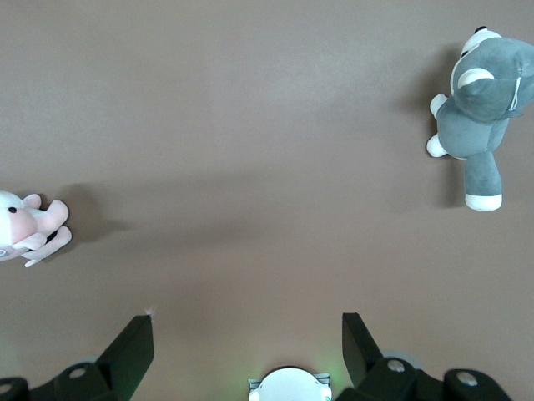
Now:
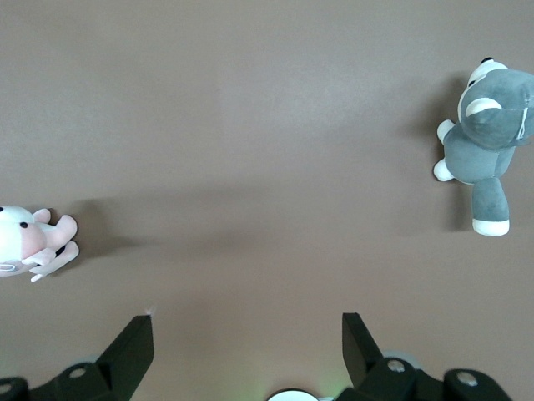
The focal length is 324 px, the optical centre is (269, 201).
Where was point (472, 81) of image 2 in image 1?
[465, 51]
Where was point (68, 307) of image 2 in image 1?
[64, 292]
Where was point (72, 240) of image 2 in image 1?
[63, 225]
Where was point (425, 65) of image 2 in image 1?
[417, 37]
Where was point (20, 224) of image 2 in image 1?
[8, 209]
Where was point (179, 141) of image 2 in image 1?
[168, 122]
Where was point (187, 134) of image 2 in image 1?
[175, 114]
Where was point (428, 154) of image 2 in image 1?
[421, 130]
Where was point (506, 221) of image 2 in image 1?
[499, 196]
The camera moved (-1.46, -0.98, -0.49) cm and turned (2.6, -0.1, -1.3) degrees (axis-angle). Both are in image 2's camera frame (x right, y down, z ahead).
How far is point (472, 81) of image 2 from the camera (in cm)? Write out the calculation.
In image 1: (465, 51)
Lens distortion: small
Without the rotation = (465, 51) rotated by (-2.6, 0.1, 1.3) degrees = (465, 73)
Parallax in y = 73 − 81 = -8 px, too small to triangulate
Depth by eye ≈ 49.4 cm
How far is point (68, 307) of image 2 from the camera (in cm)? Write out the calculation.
In image 1: (64, 292)
Lens distortion: small
Without the rotation = (64, 292) rotated by (-2.6, 0.1, 1.3) degrees = (60, 303)
Parallax in x = 60 − 68 = -8 px, too small to triangulate
Depth by eye ≈ 68.0 cm
